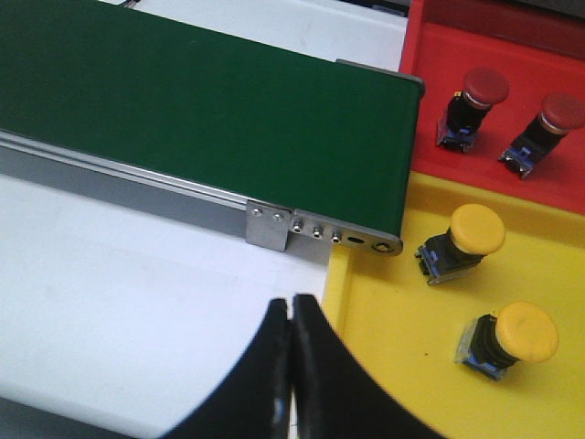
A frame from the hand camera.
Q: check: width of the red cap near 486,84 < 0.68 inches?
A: no
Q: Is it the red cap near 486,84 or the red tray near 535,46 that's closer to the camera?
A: the red cap
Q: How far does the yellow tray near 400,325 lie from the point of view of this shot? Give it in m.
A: 0.346 metres
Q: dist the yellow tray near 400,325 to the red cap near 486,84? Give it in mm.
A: 207 millimetres
